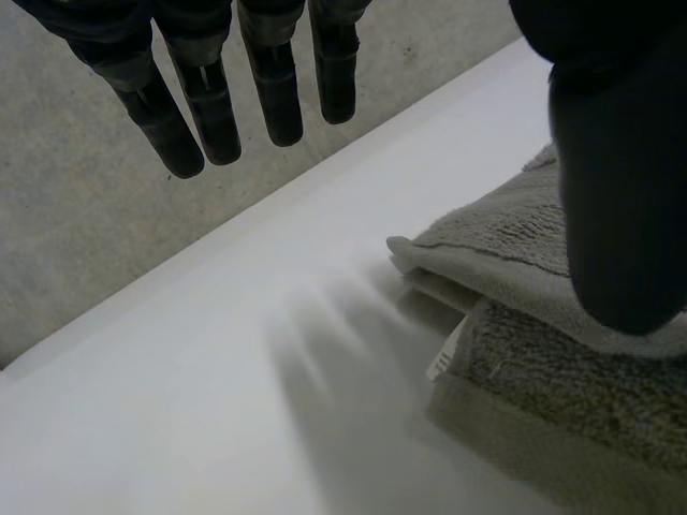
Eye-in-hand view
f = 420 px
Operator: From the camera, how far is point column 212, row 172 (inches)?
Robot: approx. 24.8 in
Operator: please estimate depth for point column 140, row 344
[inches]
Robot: approx. 14.9 in
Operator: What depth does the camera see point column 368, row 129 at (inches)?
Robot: approx. 26.8 in
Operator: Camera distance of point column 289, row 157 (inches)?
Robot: approx. 25.9 in
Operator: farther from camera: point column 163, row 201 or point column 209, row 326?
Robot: point column 163, row 201
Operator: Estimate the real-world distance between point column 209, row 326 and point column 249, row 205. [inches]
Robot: approx. 14.1 in
